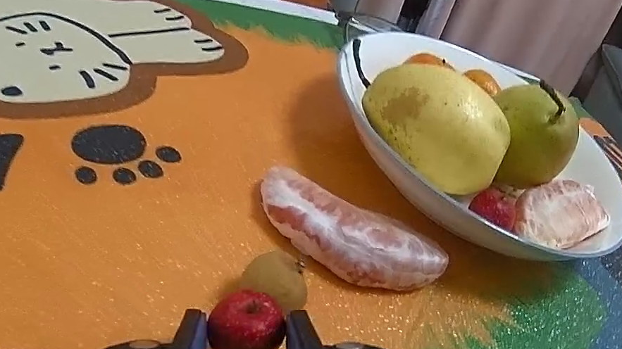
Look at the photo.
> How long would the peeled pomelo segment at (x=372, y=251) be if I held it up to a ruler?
Around 0.085 meters
